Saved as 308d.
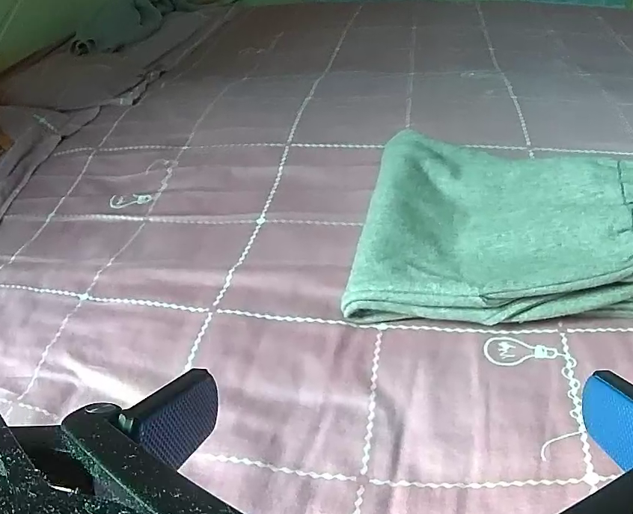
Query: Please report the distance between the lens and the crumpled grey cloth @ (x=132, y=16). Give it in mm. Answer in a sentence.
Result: Its depth is about 1233 millimetres.
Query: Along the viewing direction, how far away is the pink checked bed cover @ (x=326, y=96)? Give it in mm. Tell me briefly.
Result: About 869 millimetres from the camera.
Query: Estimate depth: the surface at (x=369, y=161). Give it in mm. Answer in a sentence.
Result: It's about 701 millimetres away.
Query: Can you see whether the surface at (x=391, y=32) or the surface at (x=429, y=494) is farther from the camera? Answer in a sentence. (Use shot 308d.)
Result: The surface at (x=391, y=32) lies farther out.
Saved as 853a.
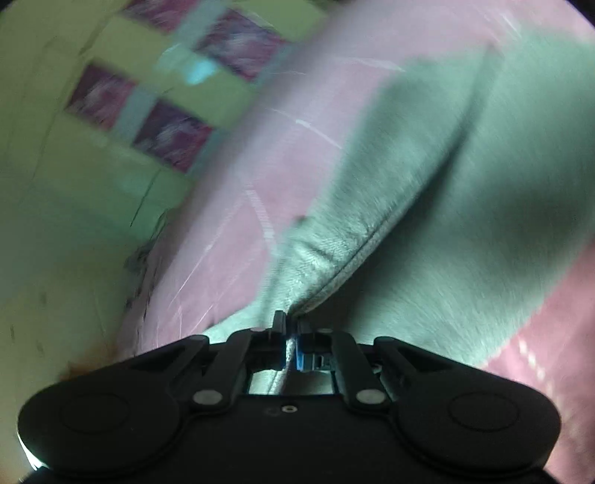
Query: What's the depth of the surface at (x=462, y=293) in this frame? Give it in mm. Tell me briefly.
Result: Close to 162 millimetres.
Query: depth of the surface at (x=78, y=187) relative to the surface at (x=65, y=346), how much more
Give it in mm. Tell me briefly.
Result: Around 625 millimetres deeper.
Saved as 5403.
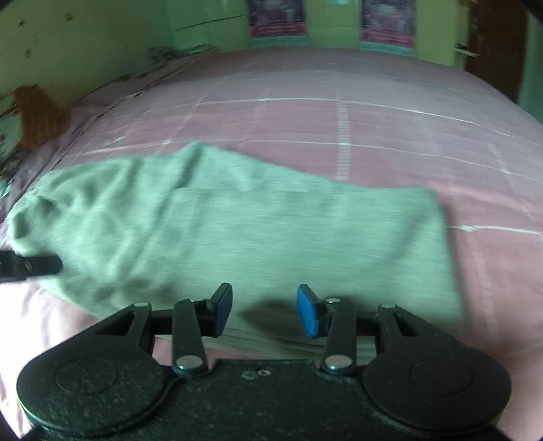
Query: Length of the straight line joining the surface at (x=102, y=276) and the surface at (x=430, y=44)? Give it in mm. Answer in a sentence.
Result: I'd say 2052 millimetres.
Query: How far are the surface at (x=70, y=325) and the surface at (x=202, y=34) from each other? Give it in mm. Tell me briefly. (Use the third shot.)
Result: About 1937 millimetres, straight-line.
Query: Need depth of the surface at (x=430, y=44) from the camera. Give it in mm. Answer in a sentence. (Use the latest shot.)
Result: It's 1107 millimetres away.
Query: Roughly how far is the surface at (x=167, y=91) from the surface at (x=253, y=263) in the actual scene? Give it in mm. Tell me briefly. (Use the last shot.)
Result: Looks like 675 millimetres.
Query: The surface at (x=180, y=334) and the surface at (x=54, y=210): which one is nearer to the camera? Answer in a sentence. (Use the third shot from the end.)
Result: It looks like the surface at (x=180, y=334) is nearer.
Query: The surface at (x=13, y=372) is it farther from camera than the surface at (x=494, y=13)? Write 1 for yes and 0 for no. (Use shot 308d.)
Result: 0
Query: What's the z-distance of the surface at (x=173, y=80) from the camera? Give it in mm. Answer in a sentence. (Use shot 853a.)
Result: That's 1370 millimetres.
